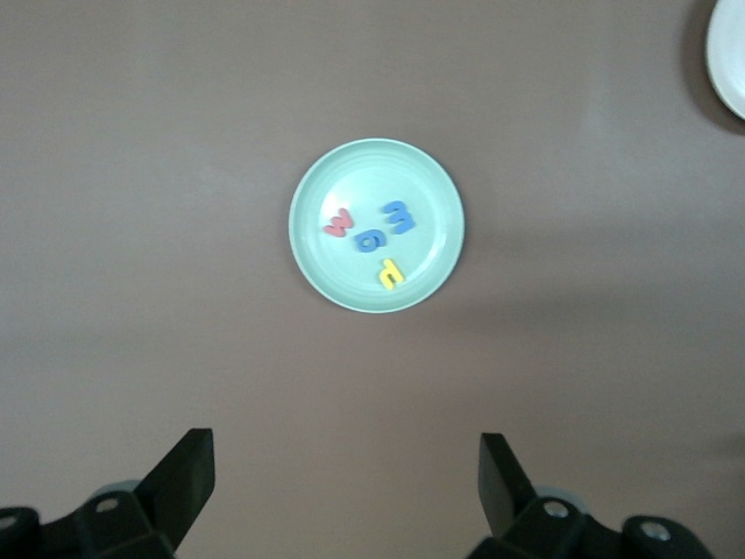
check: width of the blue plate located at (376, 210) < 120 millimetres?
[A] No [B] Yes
[A]

